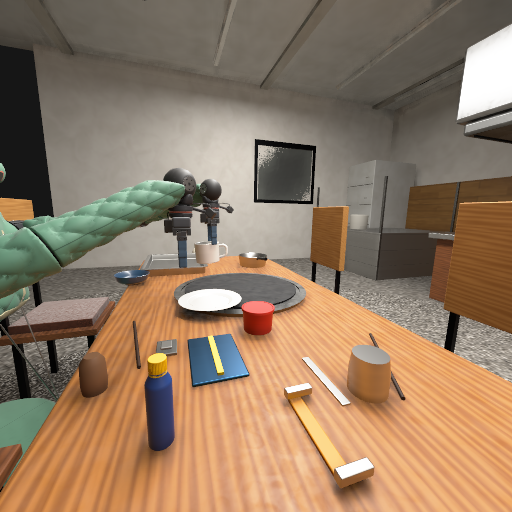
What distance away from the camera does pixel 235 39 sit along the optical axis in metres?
4.041

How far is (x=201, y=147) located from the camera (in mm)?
5321

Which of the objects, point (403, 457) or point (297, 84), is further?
point (297, 84)

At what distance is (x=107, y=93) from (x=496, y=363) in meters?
6.703

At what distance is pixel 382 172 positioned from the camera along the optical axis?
18.839 feet

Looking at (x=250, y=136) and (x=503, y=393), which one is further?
(x=250, y=136)

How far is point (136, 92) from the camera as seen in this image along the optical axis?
188.63 inches

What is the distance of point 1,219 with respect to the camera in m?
0.997

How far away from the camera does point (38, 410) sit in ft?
3.859

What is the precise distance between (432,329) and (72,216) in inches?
123.25

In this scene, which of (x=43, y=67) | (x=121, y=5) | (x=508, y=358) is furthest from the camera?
(x=43, y=67)

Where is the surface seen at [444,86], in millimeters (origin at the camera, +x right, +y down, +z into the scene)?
(4127, -3711, 5404)

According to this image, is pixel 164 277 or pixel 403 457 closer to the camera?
pixel 403 457

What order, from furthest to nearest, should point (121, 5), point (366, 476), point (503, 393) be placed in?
point (121, 5) > point (503, 393) > point (366, 476)

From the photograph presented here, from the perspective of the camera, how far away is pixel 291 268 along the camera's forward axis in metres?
5.279

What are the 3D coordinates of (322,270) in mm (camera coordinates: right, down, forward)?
(1385, 302, 5140)

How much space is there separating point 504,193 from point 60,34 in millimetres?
7841

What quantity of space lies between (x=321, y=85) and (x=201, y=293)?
6.091 meters

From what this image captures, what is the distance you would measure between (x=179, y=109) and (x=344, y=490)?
602.3 centimetres

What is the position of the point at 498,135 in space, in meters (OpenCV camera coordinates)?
(2.844, -1.413, 2.895)

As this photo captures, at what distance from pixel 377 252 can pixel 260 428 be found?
4426 mm

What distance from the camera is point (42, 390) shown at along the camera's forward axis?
5.276ft

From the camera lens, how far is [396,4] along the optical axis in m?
3.319
